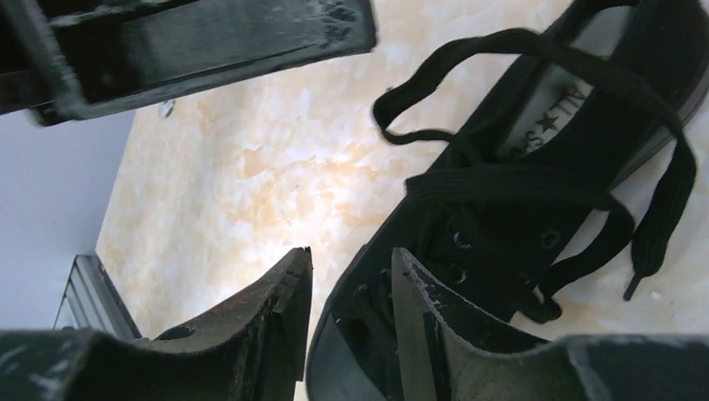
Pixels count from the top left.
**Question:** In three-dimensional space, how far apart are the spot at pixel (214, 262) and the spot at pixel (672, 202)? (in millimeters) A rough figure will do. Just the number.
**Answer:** 346

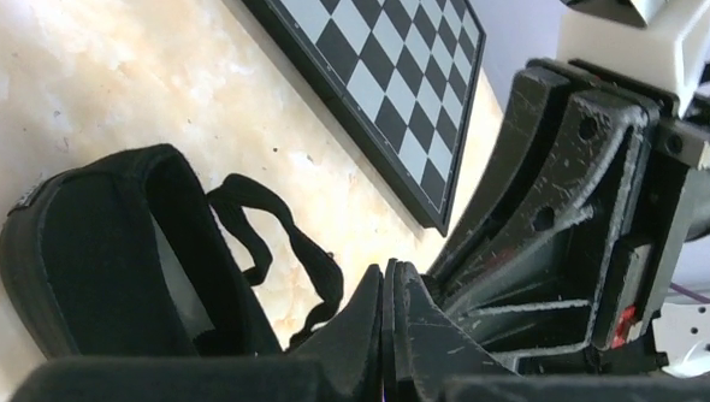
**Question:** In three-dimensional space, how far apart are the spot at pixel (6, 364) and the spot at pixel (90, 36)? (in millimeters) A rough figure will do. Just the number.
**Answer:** 145

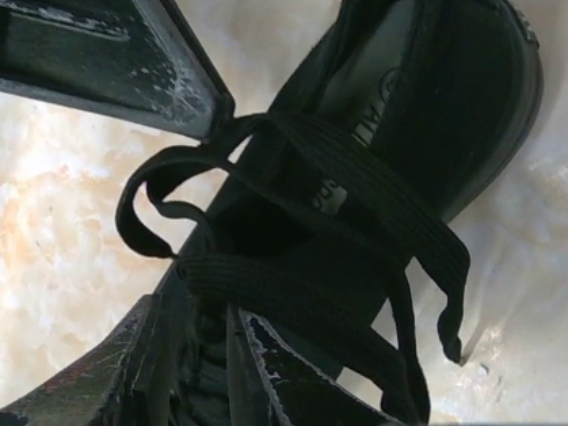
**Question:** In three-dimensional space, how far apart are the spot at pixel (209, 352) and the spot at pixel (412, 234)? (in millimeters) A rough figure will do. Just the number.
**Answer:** 87

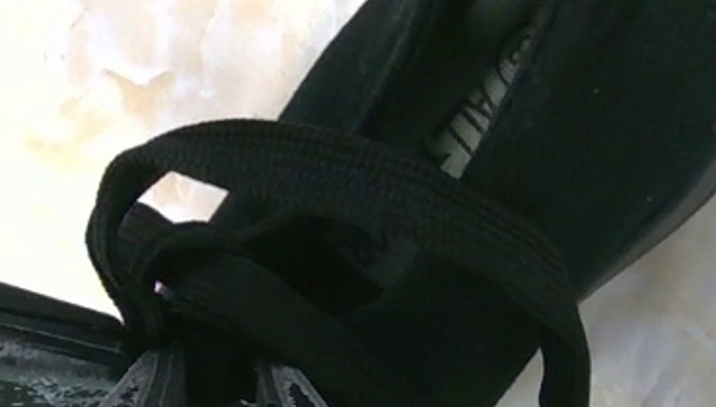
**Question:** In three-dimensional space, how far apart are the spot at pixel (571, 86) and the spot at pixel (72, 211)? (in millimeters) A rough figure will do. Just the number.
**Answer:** 187

